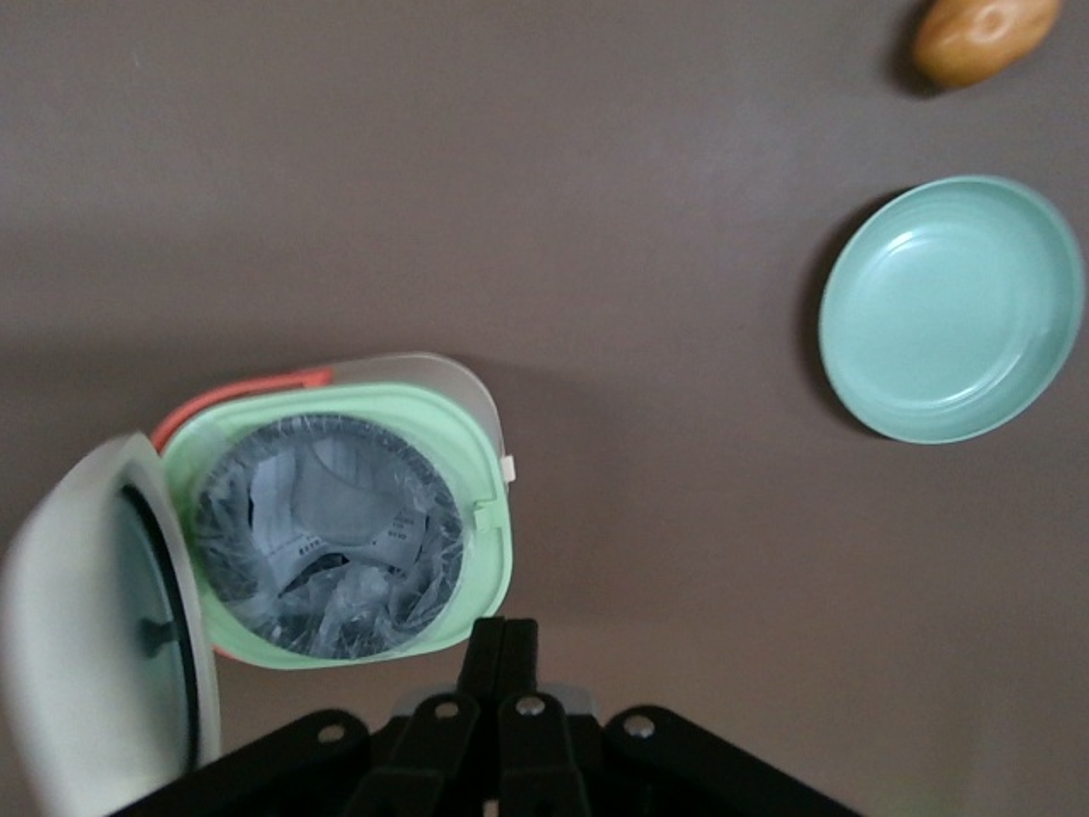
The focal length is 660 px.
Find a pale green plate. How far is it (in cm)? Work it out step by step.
Pixel: (950, 307)
Edge pixels: (850, 410), (1052, 208)
Size in the image = √((1052 - 850)² + (410 - 208)²) = 286 px
Actual size ≈ 20.0 cm
Distance = focal length · actual size / size in the image = 660 · 20.0 / 286 = 46.2 cm
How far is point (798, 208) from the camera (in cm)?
48.7
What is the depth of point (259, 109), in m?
0.455
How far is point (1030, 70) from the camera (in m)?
0.470
